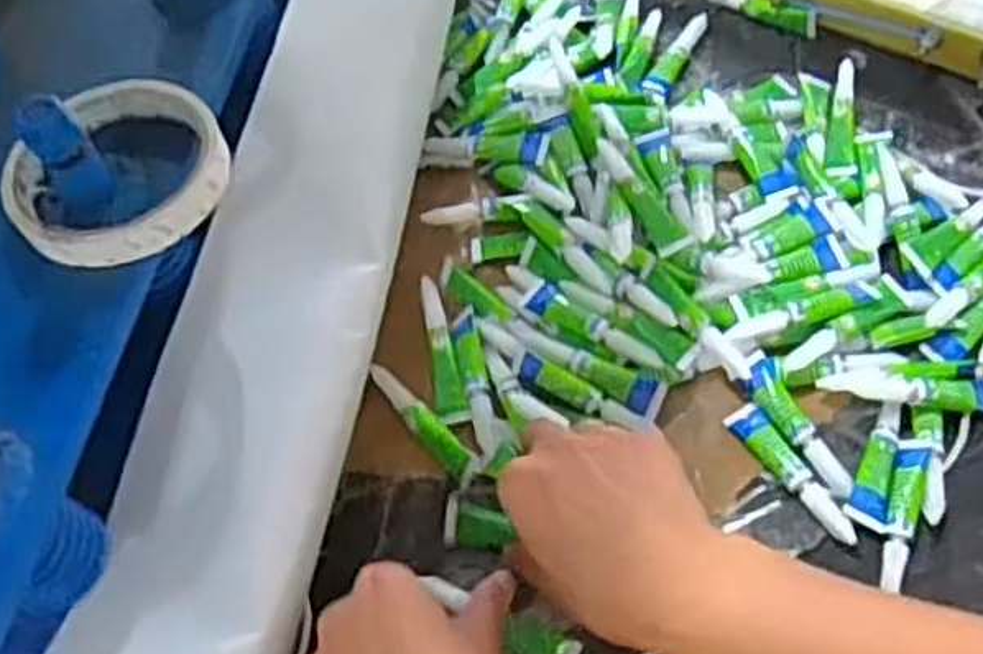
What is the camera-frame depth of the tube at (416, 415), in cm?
53.7
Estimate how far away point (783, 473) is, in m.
0.509
